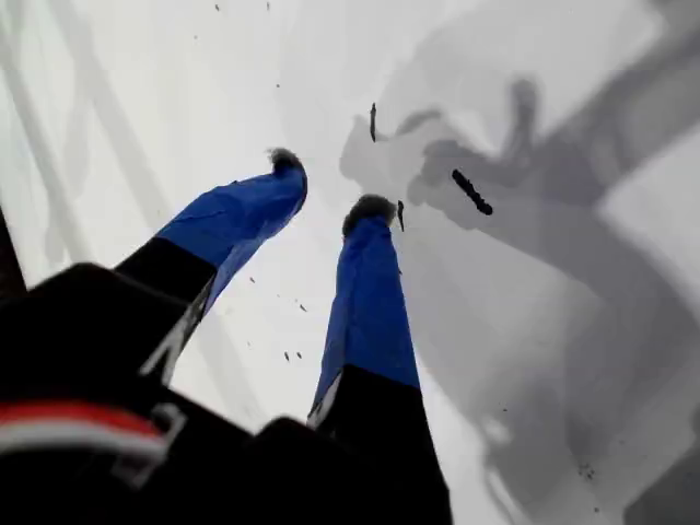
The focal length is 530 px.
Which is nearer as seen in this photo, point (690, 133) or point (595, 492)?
point (690, 133)

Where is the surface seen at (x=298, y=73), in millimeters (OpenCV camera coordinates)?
(-17, -67, 192)

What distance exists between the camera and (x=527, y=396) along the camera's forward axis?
0.547 ft

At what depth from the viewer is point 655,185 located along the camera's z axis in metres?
0.122

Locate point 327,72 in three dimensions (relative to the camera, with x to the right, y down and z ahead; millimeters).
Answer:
(-6, -64, 182)

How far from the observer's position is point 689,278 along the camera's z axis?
0.123 metres

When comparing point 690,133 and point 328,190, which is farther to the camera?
point 328,190

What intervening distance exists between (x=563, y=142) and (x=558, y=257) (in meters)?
0.031

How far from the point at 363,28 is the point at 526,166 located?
0.067m

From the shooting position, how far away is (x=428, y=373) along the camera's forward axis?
0.640ft

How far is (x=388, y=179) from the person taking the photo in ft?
0.580

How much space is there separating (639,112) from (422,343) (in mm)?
103

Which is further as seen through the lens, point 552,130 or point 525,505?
point 525,505

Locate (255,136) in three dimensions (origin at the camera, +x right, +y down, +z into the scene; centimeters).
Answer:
(-3.8, -5.2, 22.2)

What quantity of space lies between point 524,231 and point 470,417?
0.074m

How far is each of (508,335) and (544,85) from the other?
73 mm

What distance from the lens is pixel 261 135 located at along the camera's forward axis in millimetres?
218

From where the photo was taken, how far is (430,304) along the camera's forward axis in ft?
0.599

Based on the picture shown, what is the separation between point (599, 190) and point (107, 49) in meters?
0.276

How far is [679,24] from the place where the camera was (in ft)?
0.356

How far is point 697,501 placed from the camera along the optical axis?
13.9 cm
